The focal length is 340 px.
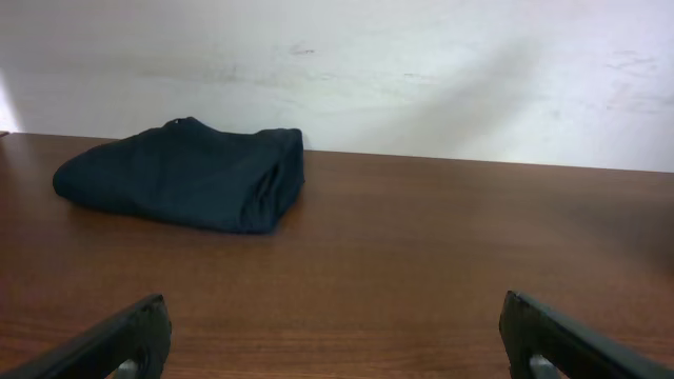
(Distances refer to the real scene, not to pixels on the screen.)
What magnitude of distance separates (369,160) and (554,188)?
1.012ft

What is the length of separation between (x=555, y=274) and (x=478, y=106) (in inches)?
12.78

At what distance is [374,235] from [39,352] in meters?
0.320

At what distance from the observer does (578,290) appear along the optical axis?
0.354 m

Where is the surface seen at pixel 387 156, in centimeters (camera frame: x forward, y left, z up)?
(62.4, -8.8, 6.2)

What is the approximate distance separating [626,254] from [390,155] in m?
0.365

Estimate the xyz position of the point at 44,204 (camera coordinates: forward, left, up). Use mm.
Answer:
(424, 368, -18)

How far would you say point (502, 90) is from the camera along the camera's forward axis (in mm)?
581

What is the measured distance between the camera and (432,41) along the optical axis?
0.545 m

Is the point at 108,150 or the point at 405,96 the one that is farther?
the point at 405,96

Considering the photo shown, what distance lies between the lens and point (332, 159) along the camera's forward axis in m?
0.599

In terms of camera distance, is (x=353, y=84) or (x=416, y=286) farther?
(x=353, y=84)

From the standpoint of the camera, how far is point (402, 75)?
56.9 centimetres

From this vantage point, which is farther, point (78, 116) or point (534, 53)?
point (78, 116)

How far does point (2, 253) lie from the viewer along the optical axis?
345 mm

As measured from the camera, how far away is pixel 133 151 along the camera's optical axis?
44.8 centimetres

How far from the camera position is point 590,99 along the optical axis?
1.931ft
